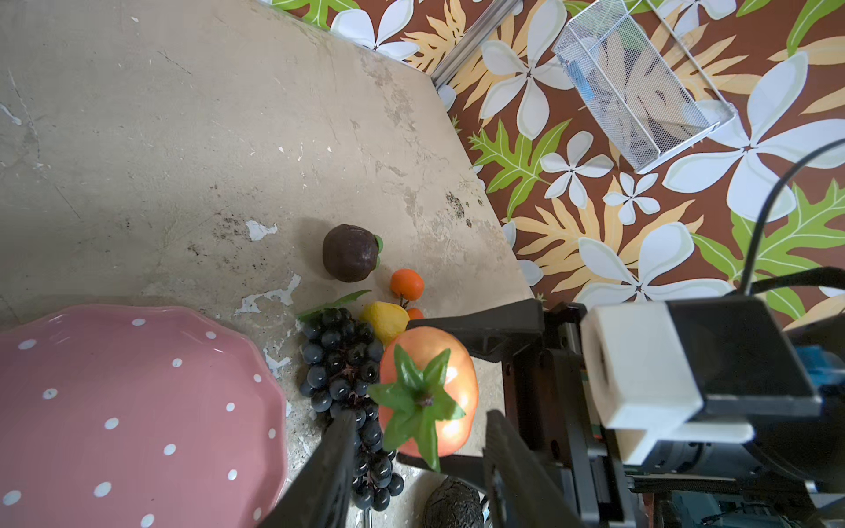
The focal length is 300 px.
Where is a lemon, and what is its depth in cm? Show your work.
Position in the image: (384, 319)
Endpoints: (373, 328), (399, 305)
Span in pixels = √((399 - 373)² + (328 - 305)²) = 35 px
Real span ≈ 3.8 cm
Depth = focal length × real span / span in pixels = 300 × 3.8 / 35 = 32.6 cm
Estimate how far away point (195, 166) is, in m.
0.282
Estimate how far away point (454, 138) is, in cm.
71.4
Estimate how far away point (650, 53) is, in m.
0.545
